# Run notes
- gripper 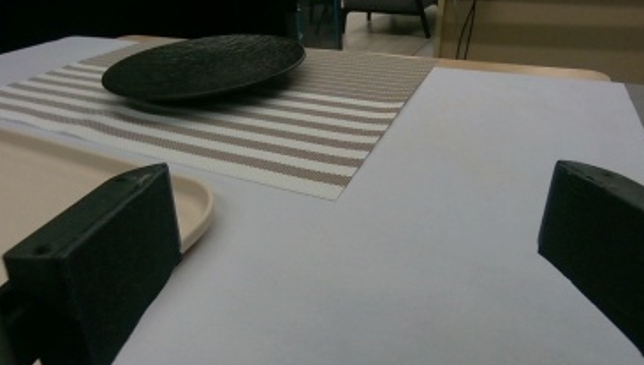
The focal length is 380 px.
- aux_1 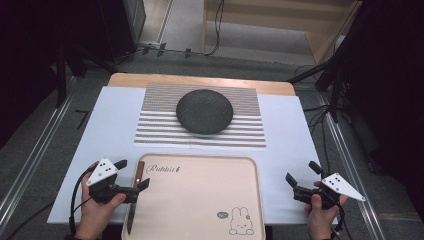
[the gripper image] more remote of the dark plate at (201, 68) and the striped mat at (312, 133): dark plate
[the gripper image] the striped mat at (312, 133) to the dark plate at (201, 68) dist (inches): 8.1
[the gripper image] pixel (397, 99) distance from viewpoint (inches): 13.9
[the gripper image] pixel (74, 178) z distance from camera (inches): 10.4
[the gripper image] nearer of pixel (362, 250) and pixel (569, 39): pixel (362, 250)
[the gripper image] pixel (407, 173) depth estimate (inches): 9.9
